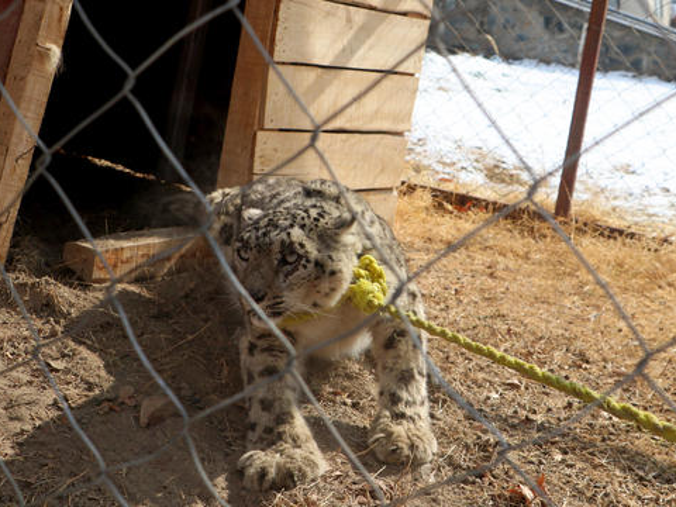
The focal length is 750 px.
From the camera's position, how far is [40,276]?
11.9 ft

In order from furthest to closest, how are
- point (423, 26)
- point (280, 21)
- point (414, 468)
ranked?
point (423, 26) → point (280, 21) → point (414, 468)

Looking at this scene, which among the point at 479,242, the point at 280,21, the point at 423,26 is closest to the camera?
the point at 280,21

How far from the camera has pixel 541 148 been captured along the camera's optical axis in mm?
8234

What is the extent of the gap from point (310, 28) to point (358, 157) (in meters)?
0.86

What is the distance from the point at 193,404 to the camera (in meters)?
3.06

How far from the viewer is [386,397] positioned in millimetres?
2932

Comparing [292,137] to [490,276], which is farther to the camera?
[490,276]

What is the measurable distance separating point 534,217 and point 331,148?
7.28 feet

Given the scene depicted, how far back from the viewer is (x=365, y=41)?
13.7 ft

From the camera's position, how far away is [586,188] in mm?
7256

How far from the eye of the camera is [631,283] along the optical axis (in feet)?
15.9

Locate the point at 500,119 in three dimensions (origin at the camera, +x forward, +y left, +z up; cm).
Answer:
(981, -215, 178)

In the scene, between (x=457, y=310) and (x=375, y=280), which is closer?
(x=375, y=280)

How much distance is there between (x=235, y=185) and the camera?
161 inches

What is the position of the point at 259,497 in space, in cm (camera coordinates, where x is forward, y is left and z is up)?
(248, 26, -80)

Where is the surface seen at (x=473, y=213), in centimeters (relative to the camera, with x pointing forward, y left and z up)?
(611, -112, 33)

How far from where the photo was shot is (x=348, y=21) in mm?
4061

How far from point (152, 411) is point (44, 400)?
0.40 m

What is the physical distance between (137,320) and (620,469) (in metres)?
2.18

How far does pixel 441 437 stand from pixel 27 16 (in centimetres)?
242

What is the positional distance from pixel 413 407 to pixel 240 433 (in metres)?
0.67

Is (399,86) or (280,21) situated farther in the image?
(399,86)
